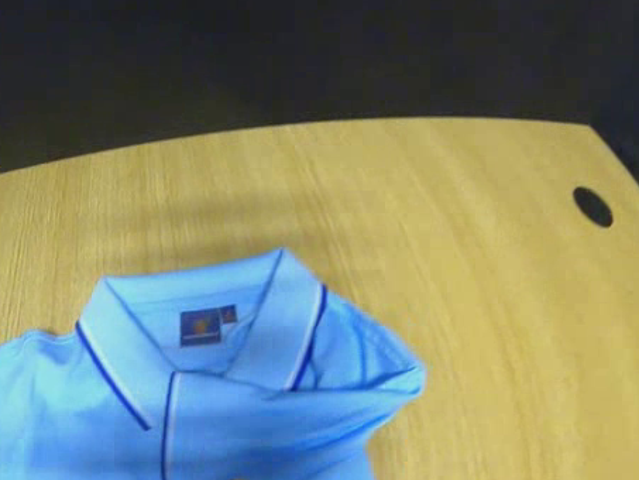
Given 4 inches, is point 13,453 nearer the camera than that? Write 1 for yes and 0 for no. 0
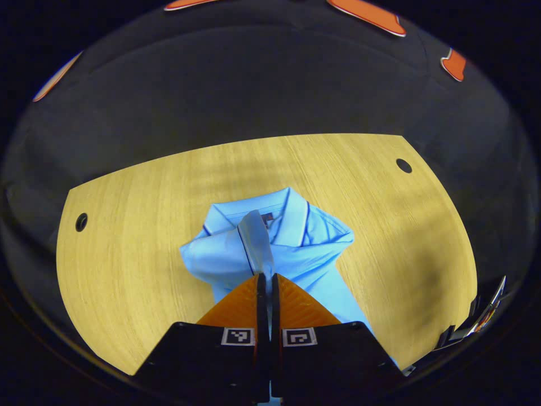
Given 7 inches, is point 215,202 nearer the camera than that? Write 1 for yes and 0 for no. 0
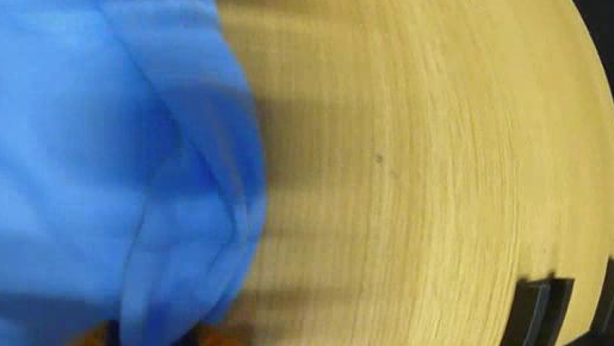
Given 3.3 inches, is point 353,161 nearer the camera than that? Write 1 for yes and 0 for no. 0
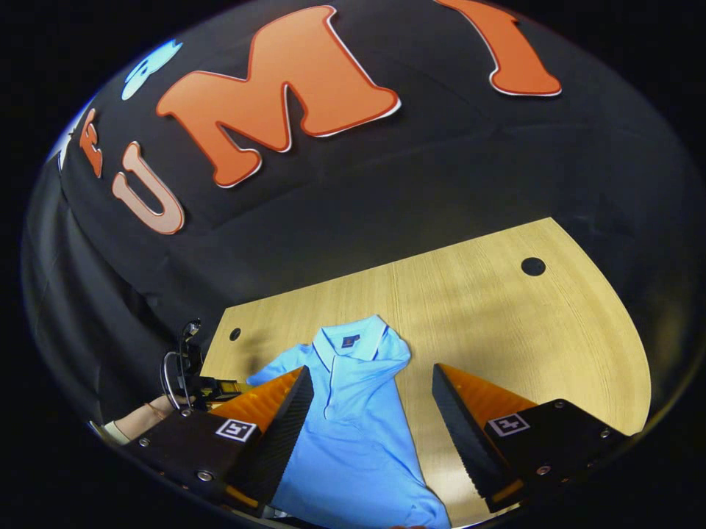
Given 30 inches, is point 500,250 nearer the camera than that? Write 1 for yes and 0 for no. 1
